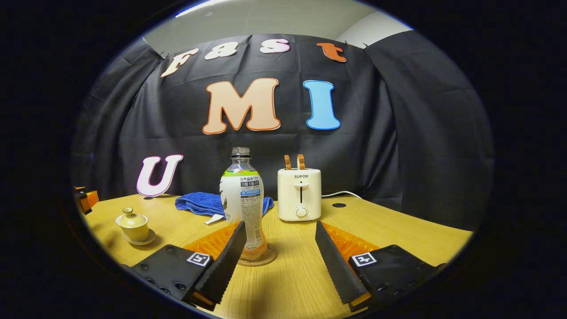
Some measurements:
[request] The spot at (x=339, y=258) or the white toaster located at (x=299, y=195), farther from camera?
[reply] the white toaster located at (x=299, y=195)
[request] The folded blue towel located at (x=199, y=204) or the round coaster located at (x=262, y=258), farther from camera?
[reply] the folded blue towel
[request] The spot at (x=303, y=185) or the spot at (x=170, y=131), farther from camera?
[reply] the spot at (x=170, y=131)
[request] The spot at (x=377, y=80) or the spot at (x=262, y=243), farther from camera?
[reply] the spot at (x=377, y=80)
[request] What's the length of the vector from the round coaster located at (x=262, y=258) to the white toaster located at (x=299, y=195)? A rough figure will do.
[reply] 220 millimeters
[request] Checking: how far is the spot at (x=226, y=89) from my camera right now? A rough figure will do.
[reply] 646 millimeters
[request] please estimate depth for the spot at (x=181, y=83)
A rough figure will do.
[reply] 662 millimeters
